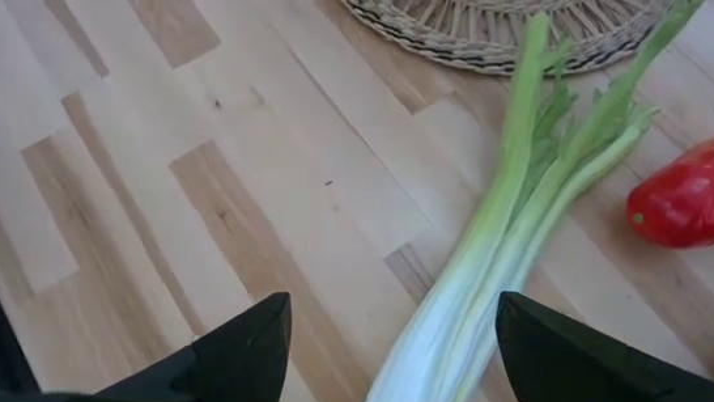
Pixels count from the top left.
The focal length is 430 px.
fingertips to the red pepper seen at (701,201), forward component along the tool axis only? I need it in centimeters. A rough figure will do.
16 centimeters

Relative to my gripper, is the red pepper seen at (701,201) on the left or the right?
Right

